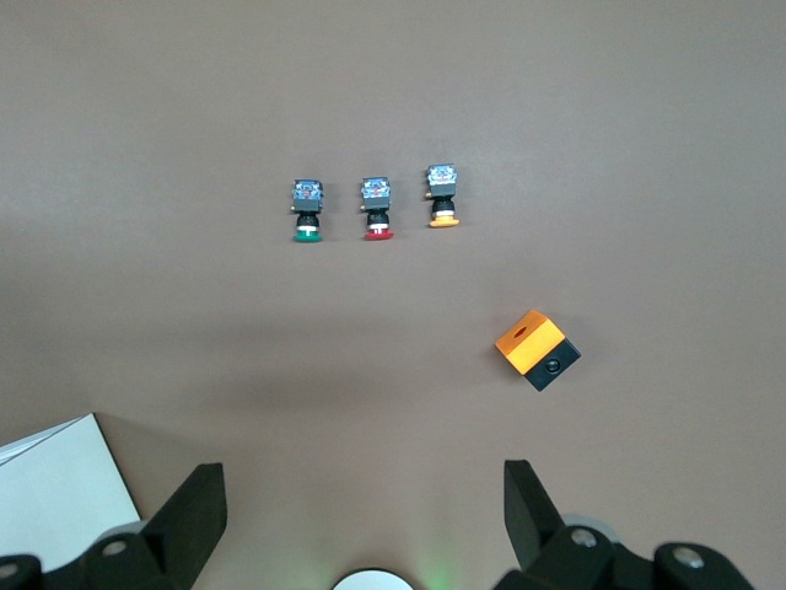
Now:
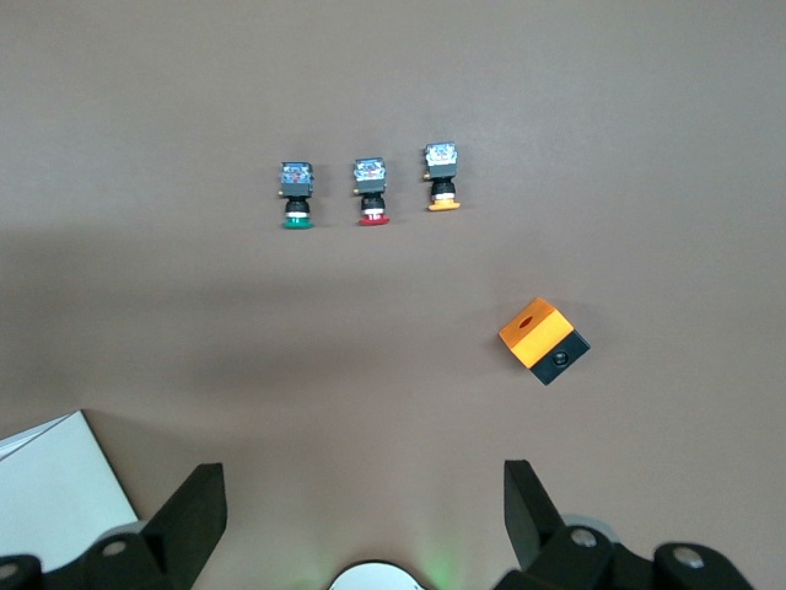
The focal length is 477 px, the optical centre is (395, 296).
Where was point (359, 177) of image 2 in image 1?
[365, 195]
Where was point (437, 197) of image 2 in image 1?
[438, 214]
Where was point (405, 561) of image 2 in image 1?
[403, 569]
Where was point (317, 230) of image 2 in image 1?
[325, 244]
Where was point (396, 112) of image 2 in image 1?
[400, 136]
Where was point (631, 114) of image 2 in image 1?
[616, 142]
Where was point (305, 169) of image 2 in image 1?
[316, 186]
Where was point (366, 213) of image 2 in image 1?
[372, 228]
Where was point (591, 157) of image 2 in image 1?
[580, 180]
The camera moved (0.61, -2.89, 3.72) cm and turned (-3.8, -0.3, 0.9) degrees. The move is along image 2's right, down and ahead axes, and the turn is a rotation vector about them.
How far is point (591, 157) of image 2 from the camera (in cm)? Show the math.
Same point in image 1: (580, 180)
Lens distortion: small
Corrected for the turn = (580, 180) rotated by (3.8, 0.3, -0.9) degrees = (584, 143)
Shift in y = 143 - 157 = -14 px
Pixels from centre = 143 - 296 = -153 px
Depth = (focal length * move down - pixels from centre * move ahead) / shift = (477 * (-2.89) - (-153) * 3.72) / (-14) = (-1378.53 - (-569.16)) / (-14) = -809.37 / (-14) = 57.8 cm
